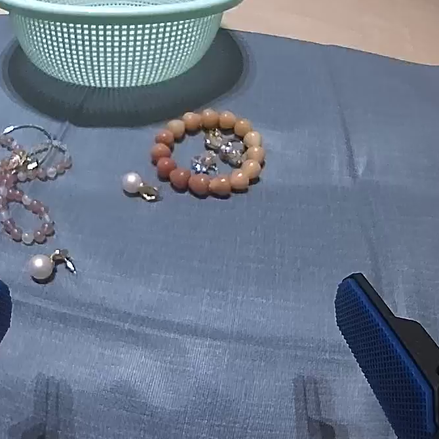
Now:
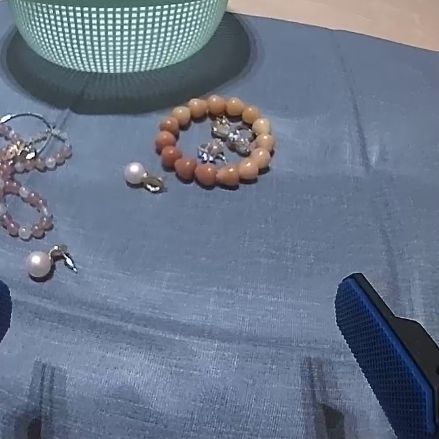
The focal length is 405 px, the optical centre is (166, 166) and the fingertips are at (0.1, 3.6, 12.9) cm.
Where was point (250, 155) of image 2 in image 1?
[241, 166]
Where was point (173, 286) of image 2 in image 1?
[168, 288]
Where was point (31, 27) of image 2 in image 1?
[32, 42]
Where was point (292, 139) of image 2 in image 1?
[282, 151]
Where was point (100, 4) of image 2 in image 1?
[99, 22]
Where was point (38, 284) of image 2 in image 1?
[40, 285]
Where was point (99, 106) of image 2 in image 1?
[98, 119]
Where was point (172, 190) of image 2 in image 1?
[167, 199]
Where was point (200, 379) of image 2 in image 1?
[193, 375]
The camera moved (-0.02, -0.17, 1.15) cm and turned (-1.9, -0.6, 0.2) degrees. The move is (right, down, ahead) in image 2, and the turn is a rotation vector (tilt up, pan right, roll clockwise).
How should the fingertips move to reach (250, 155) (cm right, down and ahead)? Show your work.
In image 1: (241, 166)
Lens distortion: small
Corrected for the turn = (241, 166) rotated by (1.9, 0.6, -0.2) degrees = (245, 152)
Parallax in x = 245 - 250 = -5 px, too small to triangulate
Depth ≈ 22.5 cm
Right of the camera = (x - centre x) · depth / focal length = (250 - 166) · 22.5 / 405 = 4.7 cm
Down from the camera = (y - centre y) · depth / focal length = (155 - 166) · 22.5 / 405 = -0.6 cm
Offset = (right, down, depth) - fingertips = (4.7, -0.6, 22.5) - (0.1, 3.6, 12.9) = (4.6, -4.2, 9.6) cm
Between the fingers? no
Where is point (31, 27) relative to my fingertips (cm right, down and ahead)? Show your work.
In image 1: (32, 42)
Lens distortion: too large to triangulate
Depth ≈ 24.8 cm
Right of the camera ≈ -9.1 cm
Down from the camera ≈ -9.3 cm
Offset = (right, down, depth) - fingertips = (-9.1, -9.3, 24.8) - (0.1, 3.6, 12.9) = (-9.2, -12.9, 11.9) cm
Between the fingers? no
